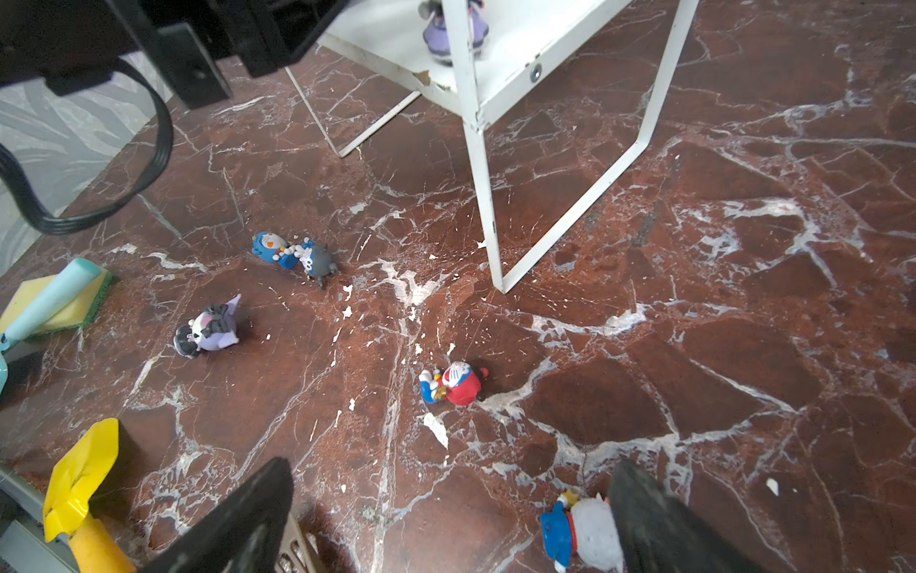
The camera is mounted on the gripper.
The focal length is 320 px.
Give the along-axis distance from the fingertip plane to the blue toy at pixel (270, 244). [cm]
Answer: The blue toy at pixel (270, 244) is 26.1 cm ahead.
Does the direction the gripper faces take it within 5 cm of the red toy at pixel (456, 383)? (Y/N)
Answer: N
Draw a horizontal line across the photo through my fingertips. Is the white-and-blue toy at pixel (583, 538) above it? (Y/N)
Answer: N.
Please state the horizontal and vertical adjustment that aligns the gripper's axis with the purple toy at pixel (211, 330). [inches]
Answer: The alignment correction needed for the purple toy at pixel (211, 330) in the gripper's own frame is 8.3 in left and 3.0 in down.
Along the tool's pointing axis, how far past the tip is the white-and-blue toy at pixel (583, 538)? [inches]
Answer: The white-and-blue toy at pixel (583, 538) is 1.4 in ahead.
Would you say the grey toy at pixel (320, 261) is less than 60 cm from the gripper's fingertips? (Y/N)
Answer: Y
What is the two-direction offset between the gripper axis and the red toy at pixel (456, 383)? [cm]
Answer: Aligning the claw with the red toy at pixel (456, 383) in the gripper frame takes 0.9 cm right and 6.9 cm down.
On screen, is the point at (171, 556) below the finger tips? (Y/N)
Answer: Y.
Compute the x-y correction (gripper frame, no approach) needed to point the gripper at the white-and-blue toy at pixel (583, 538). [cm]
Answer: To line the gripper up with the white-and-blue toy at pixel (583, 538) in its own frame, it should move 7.5 cm right and 10.3 cm down.
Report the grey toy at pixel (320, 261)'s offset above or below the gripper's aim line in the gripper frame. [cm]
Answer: For the arm to point straight at the grey toy at pixel (320, 261), its up/down shift in the end effector's frame is 3.2 cm down.
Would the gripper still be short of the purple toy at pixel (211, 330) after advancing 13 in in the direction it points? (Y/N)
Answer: N
